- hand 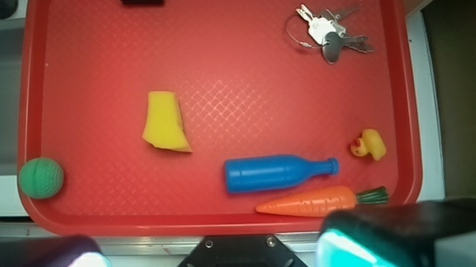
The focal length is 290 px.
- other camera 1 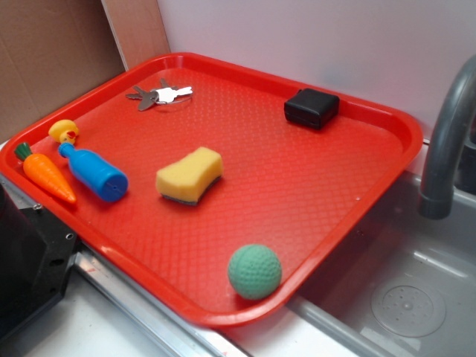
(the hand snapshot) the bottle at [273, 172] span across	3.0 centimeters
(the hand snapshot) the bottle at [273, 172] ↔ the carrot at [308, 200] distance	4.3 centimeters
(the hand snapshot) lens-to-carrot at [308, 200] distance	26.2 centimeters
